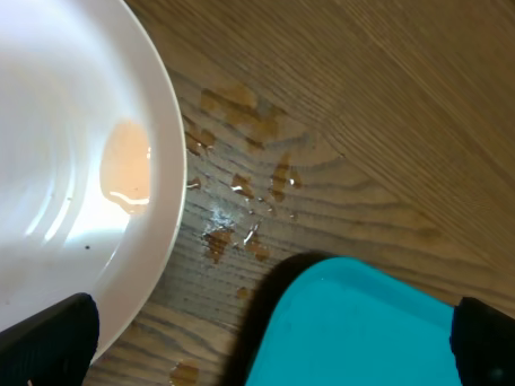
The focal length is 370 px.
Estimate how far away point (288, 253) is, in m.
0.214
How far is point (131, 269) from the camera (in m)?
0.157
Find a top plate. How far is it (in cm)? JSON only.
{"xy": [3, 173], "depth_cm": 14.4}
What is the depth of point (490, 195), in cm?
32.8
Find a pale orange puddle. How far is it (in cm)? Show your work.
Pixel: (127, 165)
Opposite edges: (125, 121), (125, 210)
Span in pixels = 210 - 121 = 89 px
Real span: about 4.0 cm
Depth = focal length * real span / span in pixels = 370 * 4.0 / 89 = 16.6 cm
